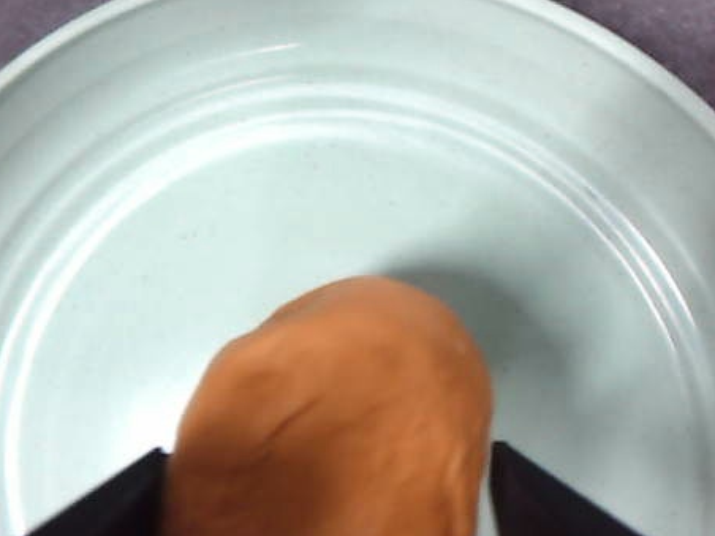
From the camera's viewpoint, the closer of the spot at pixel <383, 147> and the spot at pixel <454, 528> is the spot at pixel <454, 528>.
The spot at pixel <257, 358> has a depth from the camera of 10.0cm.
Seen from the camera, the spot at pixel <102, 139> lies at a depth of 15.5cm.
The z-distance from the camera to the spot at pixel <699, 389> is 13.5cm.
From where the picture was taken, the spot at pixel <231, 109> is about 15.4cm away.
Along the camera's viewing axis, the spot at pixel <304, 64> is 14.8cm out.
